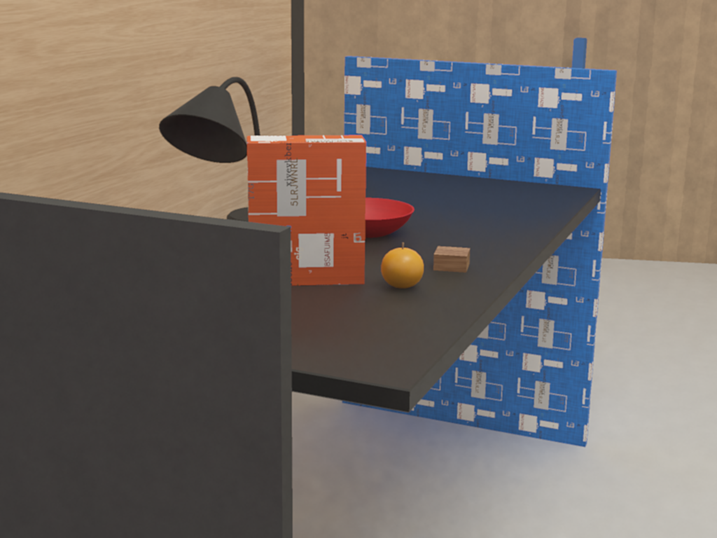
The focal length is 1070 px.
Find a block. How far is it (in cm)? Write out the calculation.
Position in the image: (451, 259)
Edges: (434, 258), (469, 260)
Apparent size = √((469 − 434)² + (260 − 258)²) = 35 px
Real size ≈ 5.5 cm
Depth = focal length × real size / apparent size = 1070 × 5.5 / 35 = 168.1 cm
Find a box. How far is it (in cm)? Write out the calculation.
Position in the image: (313, 202)
Edges: (306, 136), (306, 285)
Apparent size = 285 − 136 = 149 px
Real size ≈ 22.5 cm
Depth = focal length × real size / apparent size = 1070 × 22.5 / 149 = 161.6 cm
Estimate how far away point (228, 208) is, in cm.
233.9
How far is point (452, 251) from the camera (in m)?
1.72
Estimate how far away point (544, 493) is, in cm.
226.7
